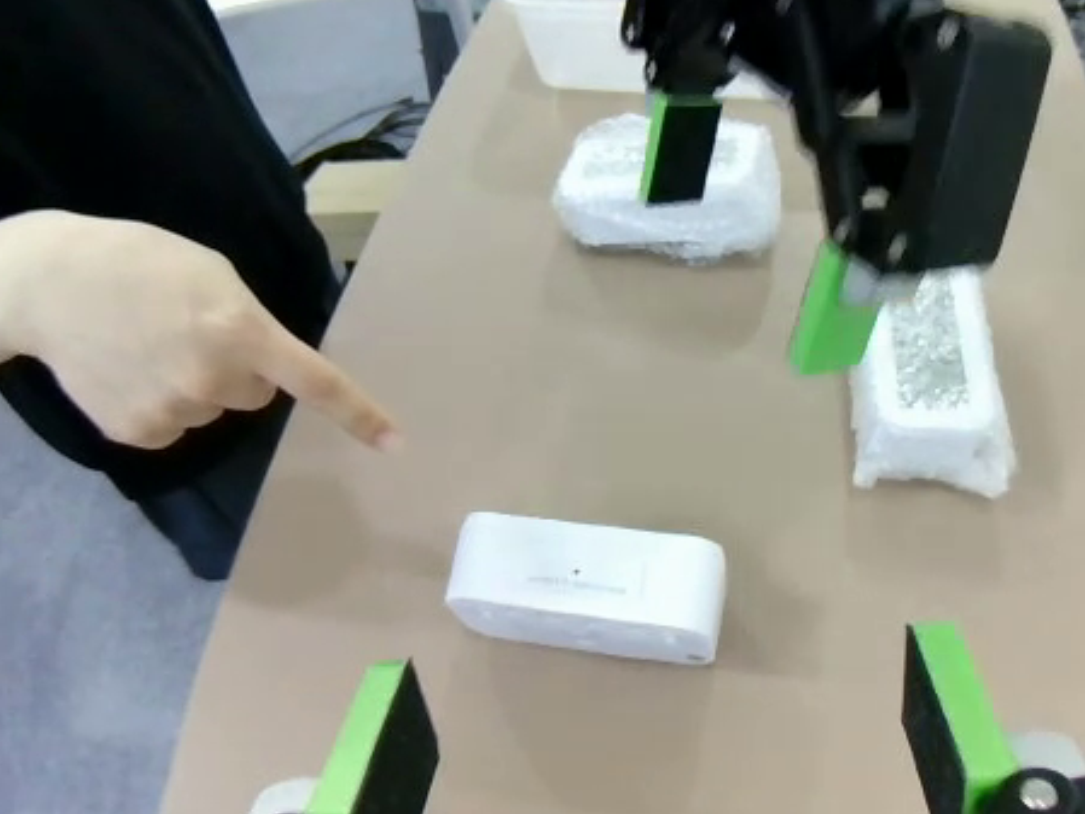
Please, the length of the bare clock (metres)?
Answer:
Approximately 0.134 metres
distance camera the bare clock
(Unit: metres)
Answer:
Approximately 0.409 metres
